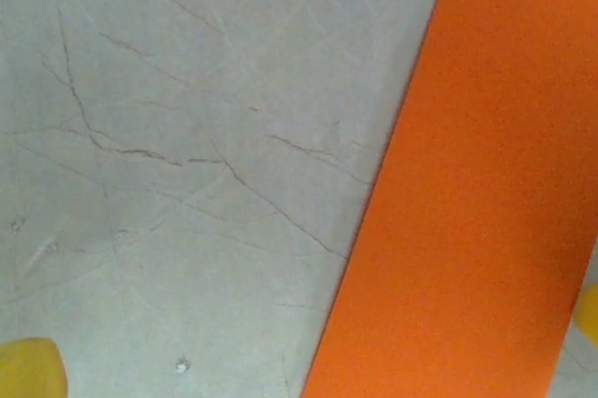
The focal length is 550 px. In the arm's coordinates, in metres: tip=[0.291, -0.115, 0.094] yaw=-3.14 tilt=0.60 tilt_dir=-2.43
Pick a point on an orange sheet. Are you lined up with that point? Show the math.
Orange sheet: pixel (445, 333)
Going straight down, the gripper lands at: (214, 261)
Error right in the image ≈ 0.084 m
Error up in the image ≈ -0.037 m
Image right, in the arm's axes = (cos(yaw), sin(yaw)) = (cos(-3.14), sin(-3.14)) = (-1.000, -0.002)
Image up, in the arm's axes = (-sin(yaw), cos(yaw)) = (0.002, -1.000)
Move = error right · image right + error up · image up = 0.084 · (-1.000, -0.002) + (-0.037) · (0.002, -1.000) = (-0.084, 0.037) m
Target = tip + move = (0.291, -0.115) + (-0.084, 0.037) = (0.207, -0.078) m
Length of the move = √((-0.084)² + 0.037²) = 0.092 m
Lined up (within 0.02 m)? 0.092 ≥ 0.02, so no
